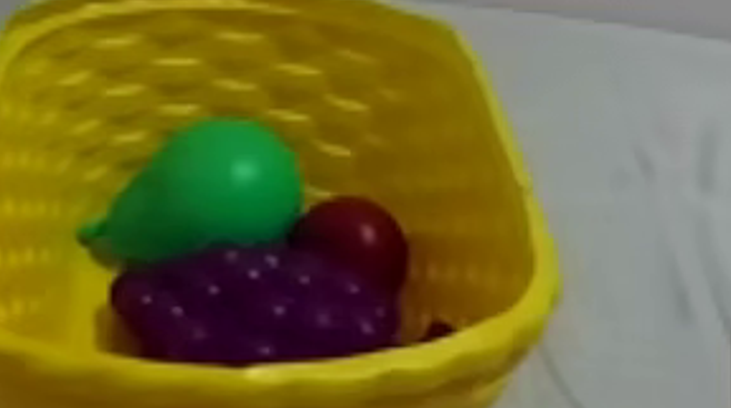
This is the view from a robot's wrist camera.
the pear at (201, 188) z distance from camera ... 39.4cm
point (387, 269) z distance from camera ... 38.7cm
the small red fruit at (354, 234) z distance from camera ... 38.8cm
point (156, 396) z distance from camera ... 22.8cm
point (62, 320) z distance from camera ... 38.2cm
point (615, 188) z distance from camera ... 49.8cm
